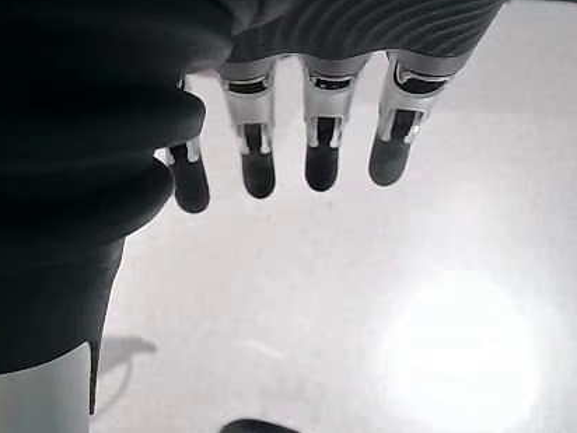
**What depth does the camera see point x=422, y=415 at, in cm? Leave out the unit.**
49.0

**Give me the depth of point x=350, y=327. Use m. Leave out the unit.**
0.524

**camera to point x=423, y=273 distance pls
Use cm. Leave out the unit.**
53.4

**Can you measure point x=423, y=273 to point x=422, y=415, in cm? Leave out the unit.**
16.7

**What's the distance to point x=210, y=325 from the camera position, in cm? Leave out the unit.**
53.9

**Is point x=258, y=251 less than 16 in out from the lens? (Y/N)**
N.

